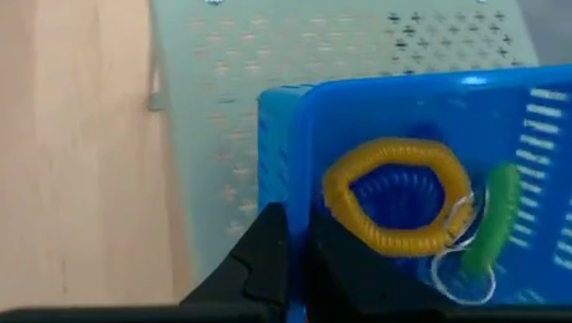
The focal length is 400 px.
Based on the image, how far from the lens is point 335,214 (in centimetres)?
14.2

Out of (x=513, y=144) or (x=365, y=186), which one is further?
(x=513, y=144)

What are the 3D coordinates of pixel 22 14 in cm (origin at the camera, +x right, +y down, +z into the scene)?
(-20.7, -11.6, 29.9)

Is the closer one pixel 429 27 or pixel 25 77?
pixel 429 27

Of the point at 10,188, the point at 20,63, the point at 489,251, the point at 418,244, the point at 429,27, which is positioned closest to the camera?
the point at 418,244

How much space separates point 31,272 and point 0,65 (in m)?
0.156

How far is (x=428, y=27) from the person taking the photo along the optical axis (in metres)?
0.233

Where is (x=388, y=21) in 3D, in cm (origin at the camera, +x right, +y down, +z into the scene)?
(5.6, -7.7, 22.4)

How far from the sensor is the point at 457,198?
15.8 centimetres

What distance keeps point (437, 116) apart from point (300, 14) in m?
0.086

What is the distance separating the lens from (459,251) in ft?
0.586

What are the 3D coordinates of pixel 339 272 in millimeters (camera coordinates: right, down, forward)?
(9, 19, 70)

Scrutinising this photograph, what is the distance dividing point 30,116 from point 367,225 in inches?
10.49

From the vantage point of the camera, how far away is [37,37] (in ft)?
0.983

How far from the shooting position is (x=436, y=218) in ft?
0.528

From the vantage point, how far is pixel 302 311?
9.5cm

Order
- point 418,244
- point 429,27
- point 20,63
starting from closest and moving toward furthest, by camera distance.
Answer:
point 418,244
point 429,27
point 20,63

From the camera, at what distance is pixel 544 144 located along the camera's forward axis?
181 millimetres

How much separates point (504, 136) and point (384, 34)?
81mm

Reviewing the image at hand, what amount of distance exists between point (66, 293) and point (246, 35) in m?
0.216

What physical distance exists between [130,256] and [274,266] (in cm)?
25.1

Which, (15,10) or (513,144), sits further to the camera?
(15,10)

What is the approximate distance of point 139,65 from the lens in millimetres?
324
